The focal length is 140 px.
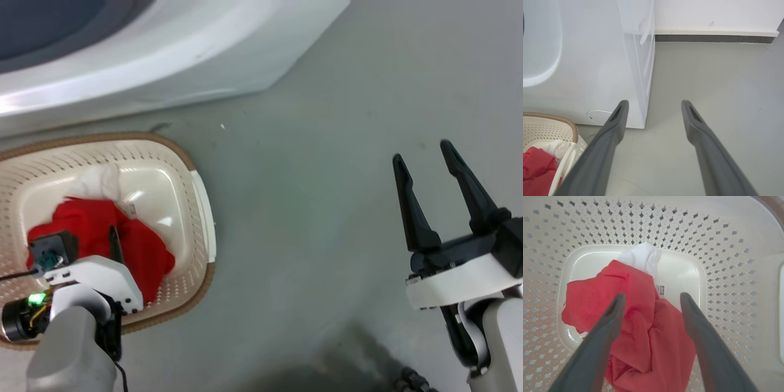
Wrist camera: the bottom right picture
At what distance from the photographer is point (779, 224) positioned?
0.121m

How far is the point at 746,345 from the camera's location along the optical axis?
0.162 m

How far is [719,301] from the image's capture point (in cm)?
22.0

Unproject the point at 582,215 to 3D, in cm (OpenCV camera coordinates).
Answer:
(-8.9, -10.0, 17.3)

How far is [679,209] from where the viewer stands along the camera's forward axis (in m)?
0.154

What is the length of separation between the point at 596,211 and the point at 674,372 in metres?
0.205

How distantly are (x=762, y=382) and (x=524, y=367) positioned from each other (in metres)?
0.247

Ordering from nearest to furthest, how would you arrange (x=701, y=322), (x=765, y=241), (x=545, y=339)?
(x=701, y=322) → (x=765, y=241) → (x=545, y=339)

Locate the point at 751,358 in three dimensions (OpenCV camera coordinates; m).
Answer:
(0.108, 0.071, 0.153)

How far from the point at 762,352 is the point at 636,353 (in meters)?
0.130

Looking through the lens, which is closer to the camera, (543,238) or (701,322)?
(701,322)

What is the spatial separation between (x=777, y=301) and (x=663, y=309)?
4.79 inches

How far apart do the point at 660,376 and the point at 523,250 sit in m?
0.203

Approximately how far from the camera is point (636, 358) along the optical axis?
14.1cm

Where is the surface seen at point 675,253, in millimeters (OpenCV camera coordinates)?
(38, -71, 244)

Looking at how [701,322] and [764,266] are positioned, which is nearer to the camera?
[701,322]

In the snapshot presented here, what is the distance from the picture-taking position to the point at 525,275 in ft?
0.538

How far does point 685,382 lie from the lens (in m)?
0.156

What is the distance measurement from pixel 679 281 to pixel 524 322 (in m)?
0.226

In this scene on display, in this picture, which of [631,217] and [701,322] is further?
[631,217]

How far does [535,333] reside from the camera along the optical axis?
0.586 ft

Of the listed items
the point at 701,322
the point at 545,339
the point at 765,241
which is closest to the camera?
the point at 701,322

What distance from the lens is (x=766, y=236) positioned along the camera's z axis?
136 millimetres
